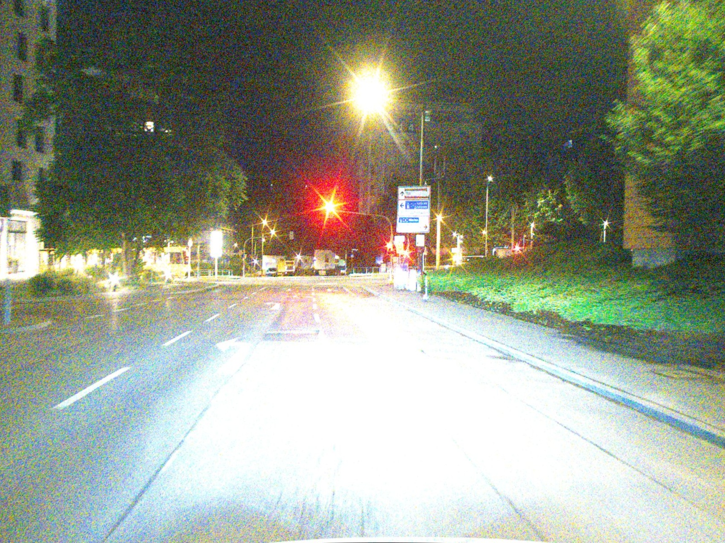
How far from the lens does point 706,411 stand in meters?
7.89

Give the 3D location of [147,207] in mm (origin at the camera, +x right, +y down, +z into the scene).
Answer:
(-10306, -2931, 35351)

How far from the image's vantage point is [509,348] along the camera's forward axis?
47.3ft

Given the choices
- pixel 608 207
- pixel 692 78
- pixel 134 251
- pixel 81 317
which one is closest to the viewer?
pixel 692 78

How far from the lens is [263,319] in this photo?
20.0 metres

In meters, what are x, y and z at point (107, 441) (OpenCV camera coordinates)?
(-2.18, 1.39, 6.34)

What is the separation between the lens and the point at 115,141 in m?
34.9

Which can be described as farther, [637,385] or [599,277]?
[599,277]

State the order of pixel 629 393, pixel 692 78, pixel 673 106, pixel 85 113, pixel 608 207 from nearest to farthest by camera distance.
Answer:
pixel 629 393 < pixel 692 78 < pixel 673 106 < pixel 85 113 < pixel 608 207

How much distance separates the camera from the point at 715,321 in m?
13.2

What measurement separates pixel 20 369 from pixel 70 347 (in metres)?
2.73

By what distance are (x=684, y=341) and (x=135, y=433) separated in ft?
32.5

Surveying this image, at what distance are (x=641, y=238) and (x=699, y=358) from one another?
1038 centimetres

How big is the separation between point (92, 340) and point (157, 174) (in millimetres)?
22468

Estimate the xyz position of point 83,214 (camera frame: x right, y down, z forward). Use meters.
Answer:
(-13.01, -2.54, 34.48)

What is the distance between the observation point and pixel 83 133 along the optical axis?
41.5 meters

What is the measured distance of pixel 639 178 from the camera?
11.9 m

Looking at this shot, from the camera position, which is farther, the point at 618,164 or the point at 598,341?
the point at 598,341

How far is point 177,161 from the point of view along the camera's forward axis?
42.5 meters

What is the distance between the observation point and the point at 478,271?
32497 mm

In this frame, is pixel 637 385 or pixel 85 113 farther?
pixel 85 113

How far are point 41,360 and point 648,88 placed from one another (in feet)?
33.3

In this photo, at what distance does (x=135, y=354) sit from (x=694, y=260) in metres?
14.4
